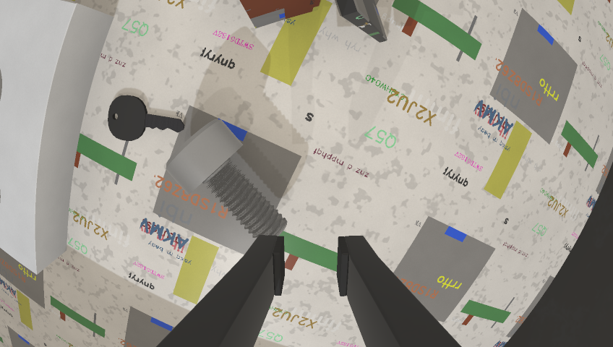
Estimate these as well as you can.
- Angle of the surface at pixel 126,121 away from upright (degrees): 90°
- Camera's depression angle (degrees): 76°
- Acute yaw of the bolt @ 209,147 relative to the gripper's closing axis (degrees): 50°
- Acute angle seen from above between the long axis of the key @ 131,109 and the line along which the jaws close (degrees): 11°
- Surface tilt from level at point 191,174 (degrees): 12°
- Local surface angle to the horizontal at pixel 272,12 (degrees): 90°
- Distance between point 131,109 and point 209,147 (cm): 6.9 cm
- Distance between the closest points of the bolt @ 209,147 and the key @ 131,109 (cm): 1.0 cm
